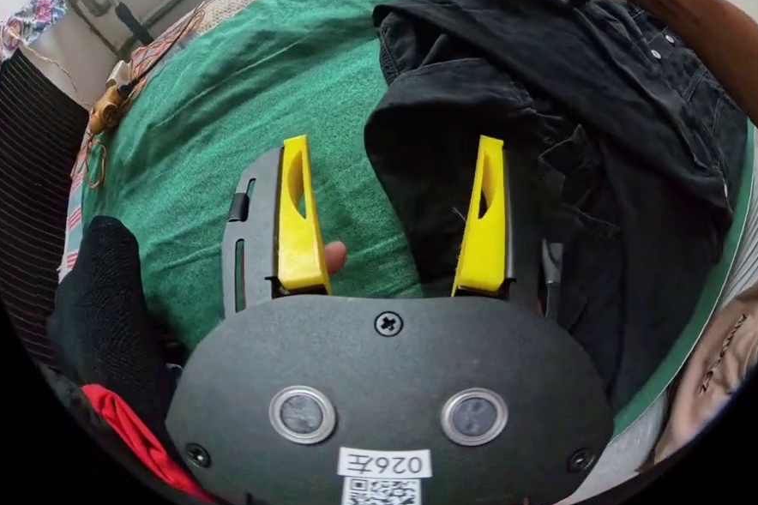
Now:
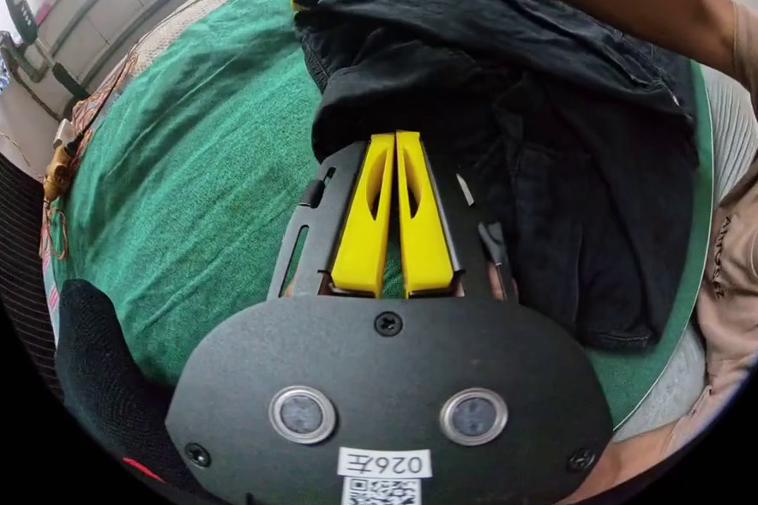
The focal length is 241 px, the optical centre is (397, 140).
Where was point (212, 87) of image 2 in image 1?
[272, 65]
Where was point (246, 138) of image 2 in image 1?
[296, 126]
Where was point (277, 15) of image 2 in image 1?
[347, 4]
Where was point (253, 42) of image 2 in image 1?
[319, 29]
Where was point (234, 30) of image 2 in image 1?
[302, 12]
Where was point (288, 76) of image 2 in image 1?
[347, 72]
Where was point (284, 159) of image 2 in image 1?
[327, 158]
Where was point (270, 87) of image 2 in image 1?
[328, 80]
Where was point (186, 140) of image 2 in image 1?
[239, 111]
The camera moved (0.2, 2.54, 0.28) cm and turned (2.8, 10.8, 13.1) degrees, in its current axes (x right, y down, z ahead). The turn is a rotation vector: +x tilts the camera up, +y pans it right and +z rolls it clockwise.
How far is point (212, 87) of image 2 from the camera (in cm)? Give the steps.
Match in image 1: (272, 65)
Lens distortion: too large to triangulate
Depth by eye ≈ 22.6 cm
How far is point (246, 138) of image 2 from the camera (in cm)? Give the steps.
Match in image 1: (296, 126)
Lens distortion: too large to triangulate
Depth by eye ≈ 19.7 cm
